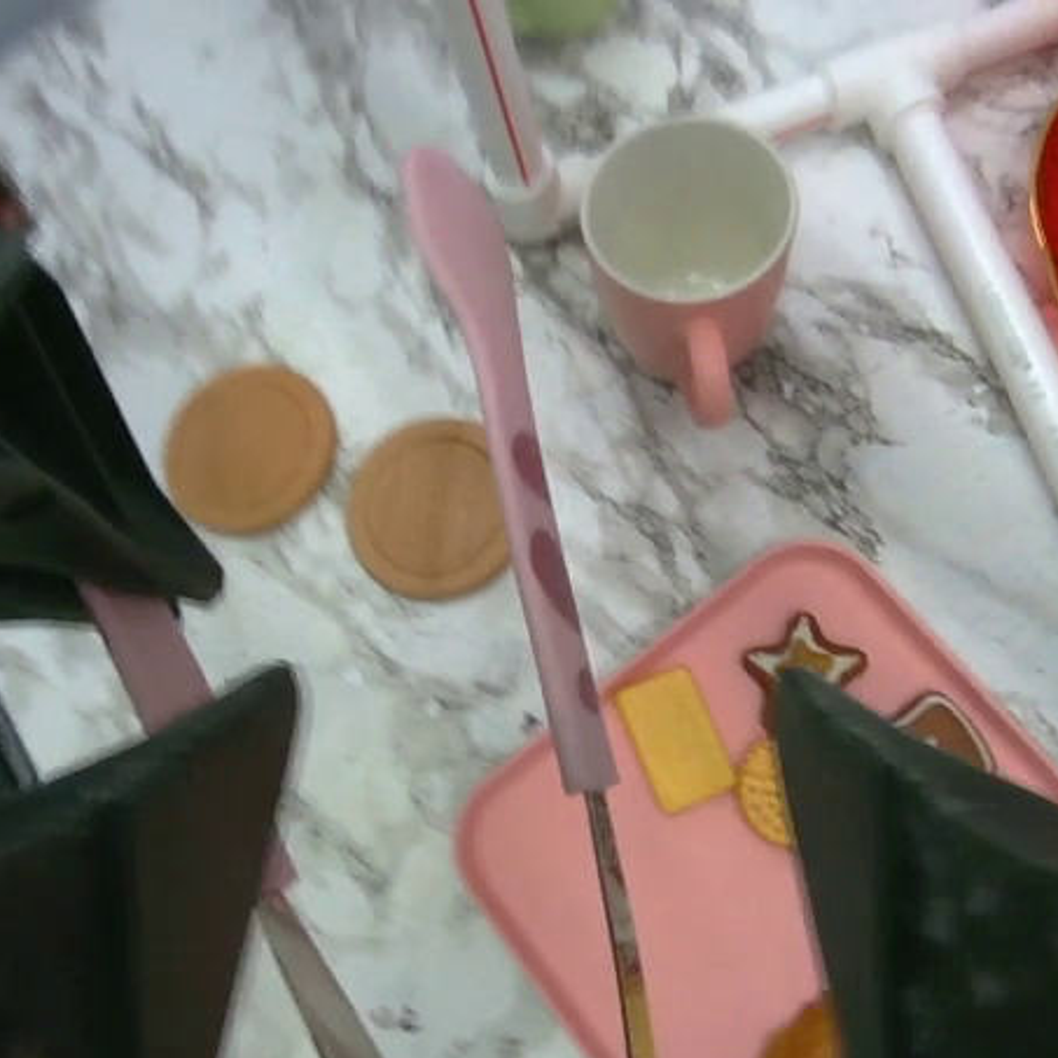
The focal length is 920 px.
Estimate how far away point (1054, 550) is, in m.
0.398
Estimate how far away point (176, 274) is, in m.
0.497
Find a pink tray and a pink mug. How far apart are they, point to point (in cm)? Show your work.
Pink tray: pixel (729, 951), depth ≈ 37.6 cm
Pink mug: pixel (692, 199), depth ≈ 39.2 cm
Difference in the image plane ≈ 31.7 cm
Depth difference = 39.2 - 37.6 = 1.6 cm
Distance = √(difference in the image plane² + depth difference²) = √(31.7² + 1.6²) = 31.7 cm
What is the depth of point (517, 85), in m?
0.369
